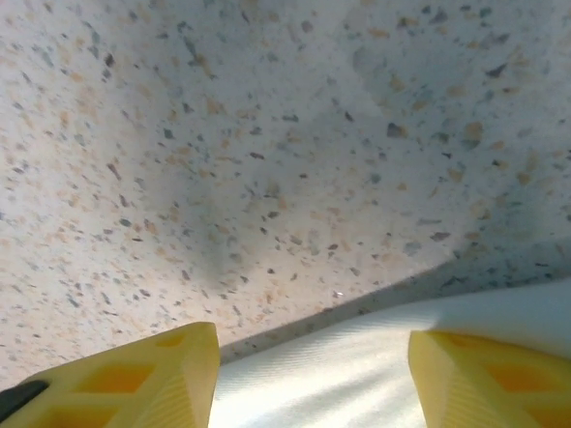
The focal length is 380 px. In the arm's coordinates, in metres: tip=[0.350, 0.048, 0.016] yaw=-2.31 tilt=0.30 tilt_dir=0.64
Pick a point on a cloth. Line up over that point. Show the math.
Cloth: pixel (343, 375)
Going straight down, the gripper lands at: (322, 325)
Gap right in the image ≈ 0.006 m
Gap up in the image ≈ -0.014 m
Image right, in the arm's axes = (cos(yaw), sin(yaw)) = (cos(-2.31), sin(-2.31)) = (-0.674, -0.739)
Image up, in the arm's axes = (-sin(yaw), cos(yaw)) = (0.739, -0.674)
Move = gap right × image right + gap up × image up = 0.006 × (-0.674, -0.739) + (-0.014) × (0.739, -0.674) = (-0.014, 0.005) m
Goal = tip + move = (0.350, 0.048) + (-0.014, 0.005) = (0.336, 0.053) m
Distance to move = √((-0.014)² + 0.005²) = 0.015 m
Lined up before moving (within 0.02 m)? 0.015 < 0.02, so yes
